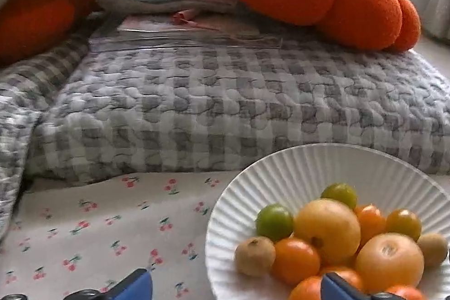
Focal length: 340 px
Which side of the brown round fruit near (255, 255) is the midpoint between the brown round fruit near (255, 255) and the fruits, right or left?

right

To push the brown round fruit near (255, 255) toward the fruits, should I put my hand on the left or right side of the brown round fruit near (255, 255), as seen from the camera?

left

